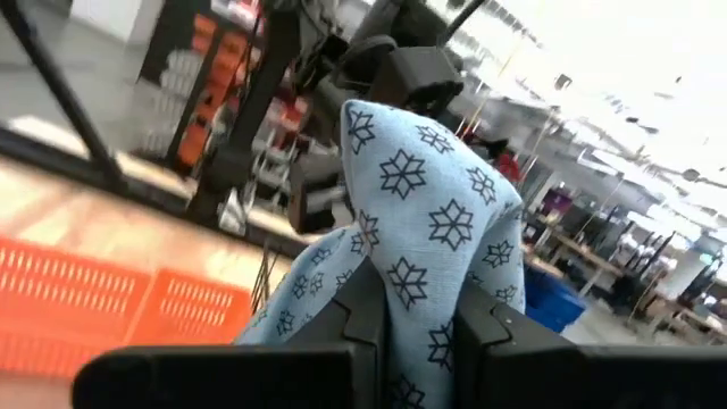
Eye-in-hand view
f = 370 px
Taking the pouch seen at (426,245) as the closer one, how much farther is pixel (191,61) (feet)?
about 8.0 ft
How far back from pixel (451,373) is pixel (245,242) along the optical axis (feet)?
about 2.0 ft
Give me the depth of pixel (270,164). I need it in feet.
about 7.6 ft
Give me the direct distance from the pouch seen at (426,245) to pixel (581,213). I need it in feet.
about 17.9 ft
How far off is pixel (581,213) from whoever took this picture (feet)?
about 15.6 ft
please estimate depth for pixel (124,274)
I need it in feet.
about 1.3 ft
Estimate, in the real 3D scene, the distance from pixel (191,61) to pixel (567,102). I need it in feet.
about 13.3 ft
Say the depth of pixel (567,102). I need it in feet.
about 14.2 ft
